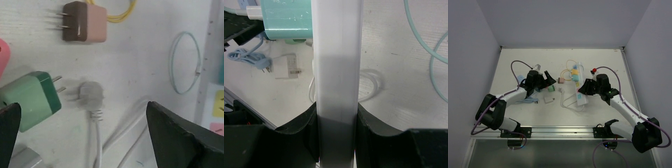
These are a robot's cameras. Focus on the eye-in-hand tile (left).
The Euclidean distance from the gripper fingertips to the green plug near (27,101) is 0.065 meters.
